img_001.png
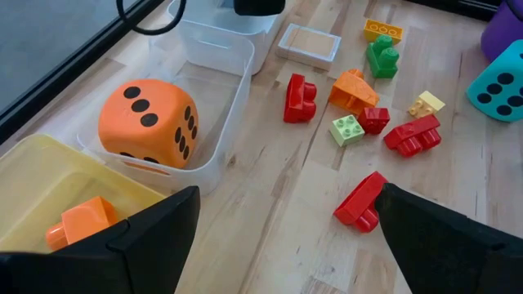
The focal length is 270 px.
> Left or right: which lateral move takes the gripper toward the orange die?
left
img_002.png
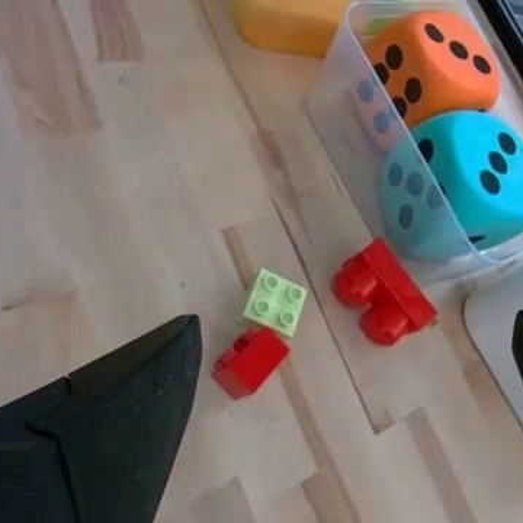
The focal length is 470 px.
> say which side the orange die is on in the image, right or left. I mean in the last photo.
right
